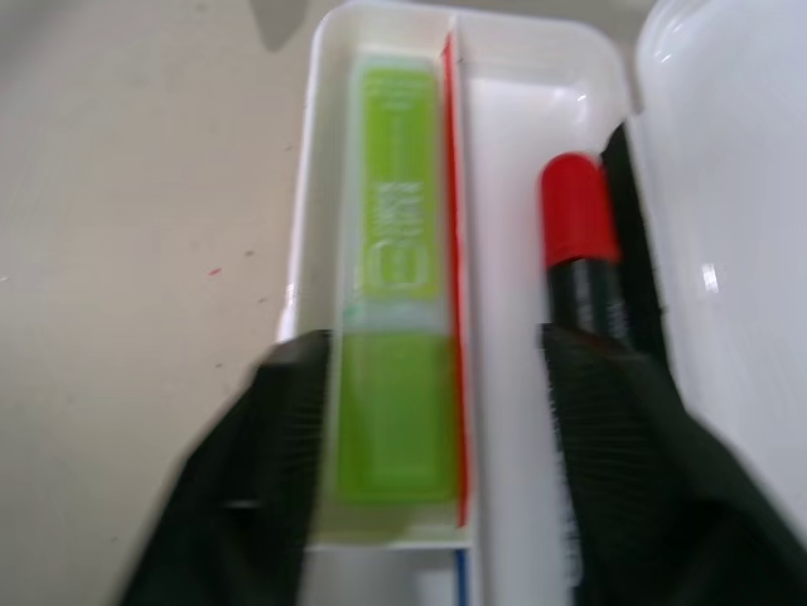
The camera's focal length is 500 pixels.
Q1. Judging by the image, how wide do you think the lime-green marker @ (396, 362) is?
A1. 2.4 cm

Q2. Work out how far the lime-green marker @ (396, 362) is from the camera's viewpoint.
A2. 11.1 cm

